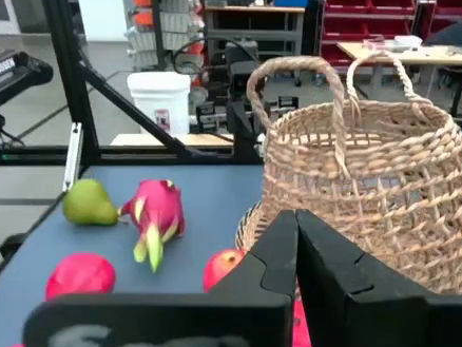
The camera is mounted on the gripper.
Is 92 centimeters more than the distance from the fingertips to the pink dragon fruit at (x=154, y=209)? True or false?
True
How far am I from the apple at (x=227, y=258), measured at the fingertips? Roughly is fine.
My estimate: 35 centimeters.
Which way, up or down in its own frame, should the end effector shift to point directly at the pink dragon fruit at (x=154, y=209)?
To aim directly at the pink dragon fruit at (x=154, y=209), the end effector must shift, in its own frame, down.
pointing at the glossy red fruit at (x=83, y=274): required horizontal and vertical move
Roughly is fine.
22 centimeters to the left and 21 centimeters down, then it's aligned.
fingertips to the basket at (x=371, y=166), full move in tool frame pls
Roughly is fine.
In the gripper's frame, the offset from the fingertips to the basket at (x=371, y=166) is 10 centimeters to the right, 7 centimeters down and 23 centimeters forward.
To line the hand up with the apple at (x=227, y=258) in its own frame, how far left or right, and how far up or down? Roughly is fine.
The in-plane displacement from the gripper axis to the apple at (x=227, y=258) amounts to 5 centimeters to the left and 21 centimeters down.
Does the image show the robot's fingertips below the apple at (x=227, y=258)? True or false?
False.
